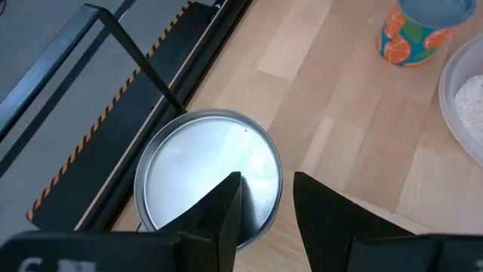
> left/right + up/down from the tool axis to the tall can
The offset is 15.1 cm right and 7.7 cm up.
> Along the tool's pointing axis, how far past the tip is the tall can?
Approximately 14.9 cm.
